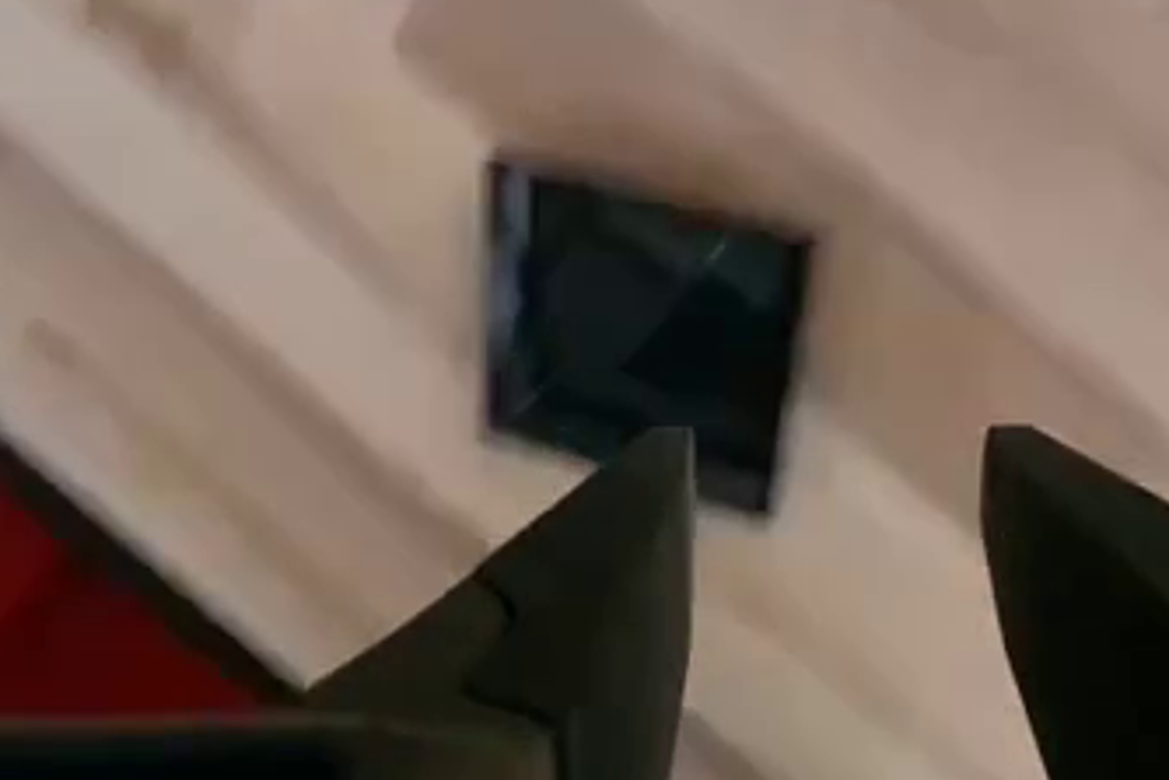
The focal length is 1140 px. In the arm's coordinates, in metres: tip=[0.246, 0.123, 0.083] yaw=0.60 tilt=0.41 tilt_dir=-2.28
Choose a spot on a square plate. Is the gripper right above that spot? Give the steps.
Square plate: pixel (649, 330)
Where the gripper would land: (1034, 150)
Error right in the image ≈ -0.069 m
Error up in the image ≈ -0.046 m
Image right, in the arm's axes = (cos(yaw), sin(yaw)) = (cos(0.60), sin(0.60)) = (0.825, 0.565)
Image up, in the arm's axes = (-sin(yaw), cos(yaw)) = (-0.565, 0.825)
Move = error right * image right + error up * image up = -0.069 * (0.825, 0.565) + (-0.046) * (-0.565, 0.825) = (-0.031, -0.077) m
Goal = tip + move = (0.246, 0.123) + (-0.031, -0.077) = (0.215, 0.046) m
Length of the move = sqrt((-0.031)^2 + (-0.077)^2) = 0.083 m
Lined up (within 0.02 m)? 0.083 >= 0.02, so no
